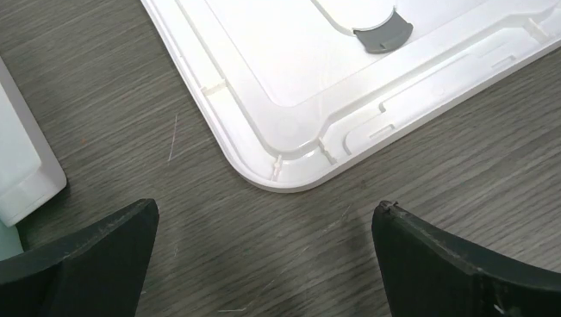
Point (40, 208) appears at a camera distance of 0.195 metres.
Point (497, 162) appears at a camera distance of 0.180 metres.
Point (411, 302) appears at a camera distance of 0.110 metres.
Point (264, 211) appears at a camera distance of 0.183 metres.
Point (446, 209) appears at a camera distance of 0.174 metres.
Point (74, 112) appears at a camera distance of 0.216 metres.
